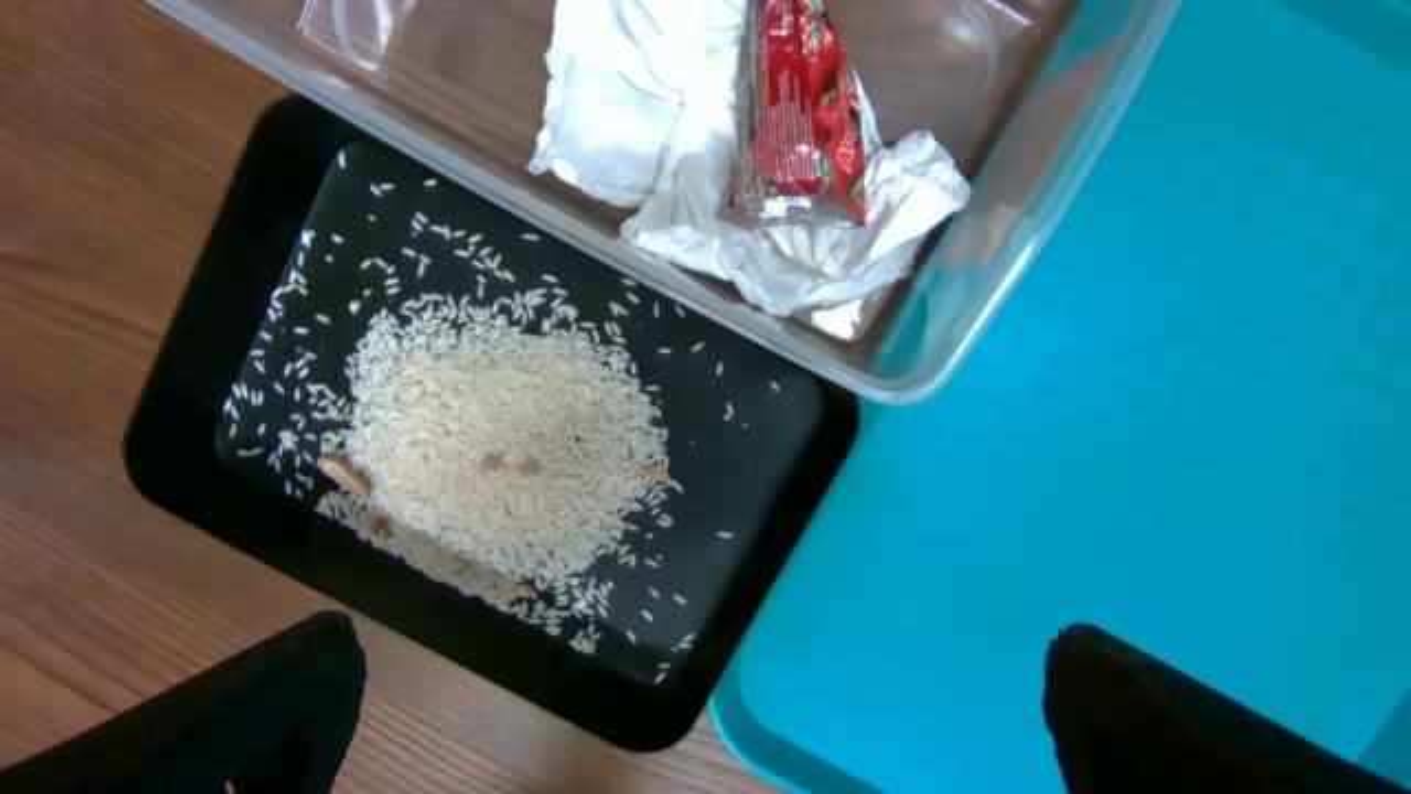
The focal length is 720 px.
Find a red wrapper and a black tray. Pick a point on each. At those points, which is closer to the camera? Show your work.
Red wrapper: pixel (796, 100), depth ≈ 26.7 cm
Black tray: pixel (199, 420), depth ≈ 32.7 cm
Compare the depths: 26.7 < 32.7
Answer: red wrapper
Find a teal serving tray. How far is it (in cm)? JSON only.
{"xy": [1147, 398], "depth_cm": 31.5}
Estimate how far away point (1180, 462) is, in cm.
31.7
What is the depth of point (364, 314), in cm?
32.4
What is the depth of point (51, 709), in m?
0.36
